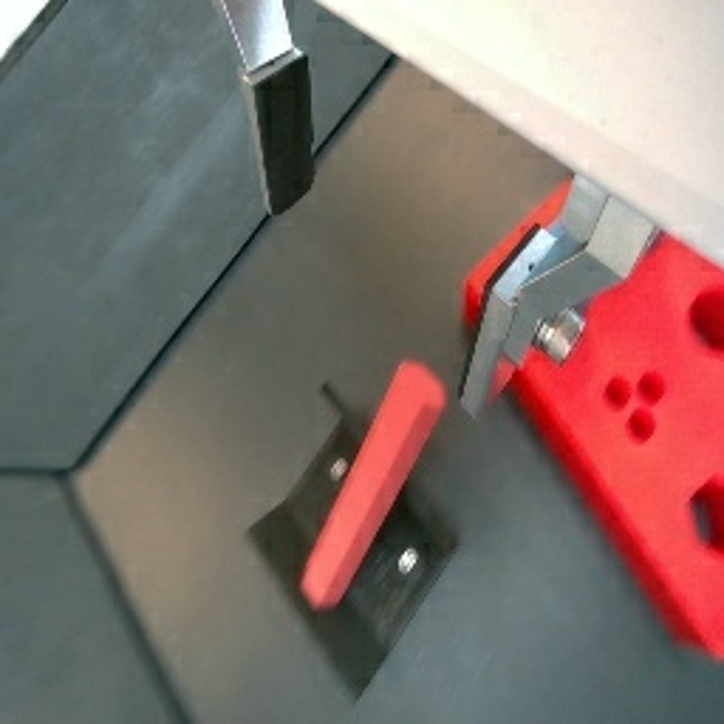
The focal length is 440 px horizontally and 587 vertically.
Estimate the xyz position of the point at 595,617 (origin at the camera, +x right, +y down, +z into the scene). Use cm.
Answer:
(16.9, 13.4, 30.6)

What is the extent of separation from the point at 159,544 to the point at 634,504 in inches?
14.51

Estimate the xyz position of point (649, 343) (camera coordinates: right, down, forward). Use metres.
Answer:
(0.197, -0.009, 0.292)

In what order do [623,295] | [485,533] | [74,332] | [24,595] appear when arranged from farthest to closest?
[74,332] → [24,595] → [485,533] → [623,295]

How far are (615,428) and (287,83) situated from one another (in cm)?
25.9

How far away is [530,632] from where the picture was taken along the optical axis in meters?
0.31

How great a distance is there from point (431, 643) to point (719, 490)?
204 millimetres

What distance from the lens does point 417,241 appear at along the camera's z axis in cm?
40.1

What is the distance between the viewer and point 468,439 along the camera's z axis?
352mm

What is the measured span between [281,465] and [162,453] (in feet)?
0.39

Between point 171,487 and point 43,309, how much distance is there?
16.3 centimetres

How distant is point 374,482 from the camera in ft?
0.90

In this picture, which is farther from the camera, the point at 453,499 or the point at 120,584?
the point at 120,584

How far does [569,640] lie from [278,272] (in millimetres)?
329

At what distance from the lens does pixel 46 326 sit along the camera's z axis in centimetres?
39.0

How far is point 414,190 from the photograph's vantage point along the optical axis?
41.3 centimetres

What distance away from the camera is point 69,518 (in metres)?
0.40

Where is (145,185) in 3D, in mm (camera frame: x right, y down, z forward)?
(-188, -120, 396)

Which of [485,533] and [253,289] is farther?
[253,289]

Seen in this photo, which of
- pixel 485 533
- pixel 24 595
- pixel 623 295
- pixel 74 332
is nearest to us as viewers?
pixel 623 295

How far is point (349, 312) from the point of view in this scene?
0.40 m

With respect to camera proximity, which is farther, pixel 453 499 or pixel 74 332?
pixel 74 332

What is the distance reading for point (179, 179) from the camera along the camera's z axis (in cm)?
40.4
